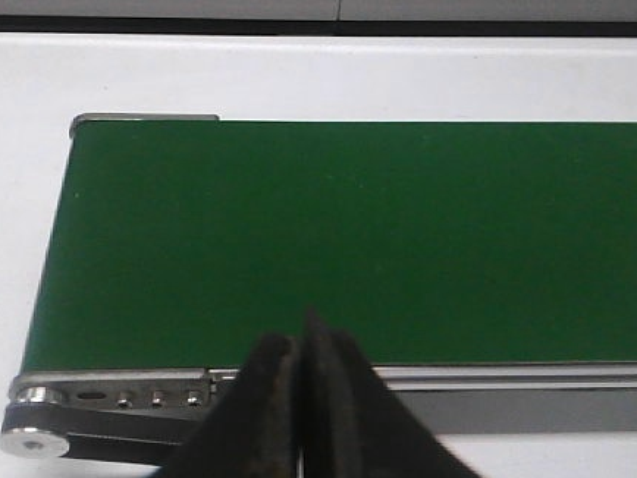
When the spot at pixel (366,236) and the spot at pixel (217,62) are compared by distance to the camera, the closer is the spot at pixel (366,236).
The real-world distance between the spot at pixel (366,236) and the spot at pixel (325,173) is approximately 0.045 m.
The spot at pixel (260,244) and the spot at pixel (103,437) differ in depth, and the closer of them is the spot at pixel (103,437).
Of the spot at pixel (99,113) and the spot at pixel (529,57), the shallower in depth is the spot at pixel (99,113).
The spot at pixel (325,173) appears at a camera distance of 0.376 m.
